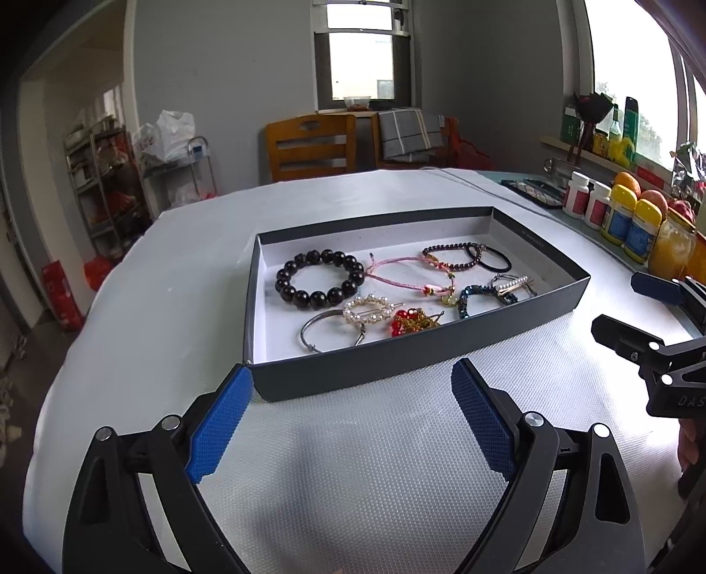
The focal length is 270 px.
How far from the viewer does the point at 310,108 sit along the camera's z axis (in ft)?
3.564

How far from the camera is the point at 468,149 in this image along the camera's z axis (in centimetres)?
106.7

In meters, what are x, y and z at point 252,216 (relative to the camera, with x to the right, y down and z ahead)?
(-0.169, -0.127, 0.421)

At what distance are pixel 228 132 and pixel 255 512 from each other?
53.59 inches

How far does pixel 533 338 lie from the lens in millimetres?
190

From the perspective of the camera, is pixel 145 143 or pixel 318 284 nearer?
pixel 318 284

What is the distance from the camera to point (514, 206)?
432mm

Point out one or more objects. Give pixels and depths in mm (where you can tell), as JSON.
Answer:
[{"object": "silver bangle", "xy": [328, 331]}, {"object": "orange jar", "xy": [670, 247]}, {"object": "table", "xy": [353, 463], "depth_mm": 129}]

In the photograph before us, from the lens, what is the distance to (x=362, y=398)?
163 millimetres

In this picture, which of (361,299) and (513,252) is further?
(513,252)

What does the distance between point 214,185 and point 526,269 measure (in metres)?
1.307

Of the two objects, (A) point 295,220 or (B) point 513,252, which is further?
(A) point 295,220

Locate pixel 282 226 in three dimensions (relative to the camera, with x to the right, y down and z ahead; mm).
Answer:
(-102, -94, 375)

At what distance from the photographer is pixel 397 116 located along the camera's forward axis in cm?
103.7

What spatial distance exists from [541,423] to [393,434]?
9.8 cm

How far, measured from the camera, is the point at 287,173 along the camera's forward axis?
1.165 m

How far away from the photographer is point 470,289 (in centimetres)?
23.2

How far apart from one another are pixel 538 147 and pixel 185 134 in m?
1.491
